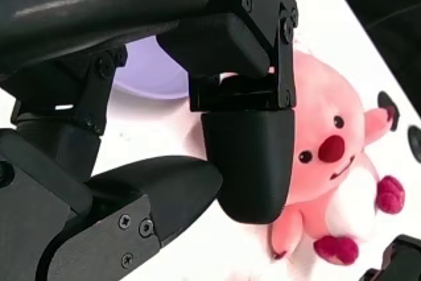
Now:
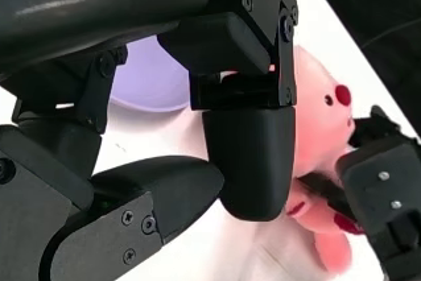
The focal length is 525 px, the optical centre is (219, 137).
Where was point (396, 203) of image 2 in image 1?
moved
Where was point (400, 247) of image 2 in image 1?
moved
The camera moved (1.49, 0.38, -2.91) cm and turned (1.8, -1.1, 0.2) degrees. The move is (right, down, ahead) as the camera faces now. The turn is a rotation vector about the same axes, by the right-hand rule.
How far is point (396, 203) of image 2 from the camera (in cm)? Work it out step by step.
Same point in image 1: it moved, so can't triangulate
Depth: about 32.5 cm
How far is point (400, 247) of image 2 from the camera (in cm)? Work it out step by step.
Same point in image 1: it moved, so can't triangulate
Depth: about 33.9 cm
